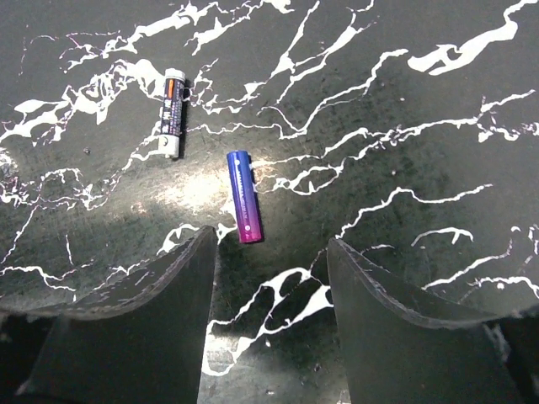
The longest side of the battery at (248, 218) is approximately 1.7 inches.
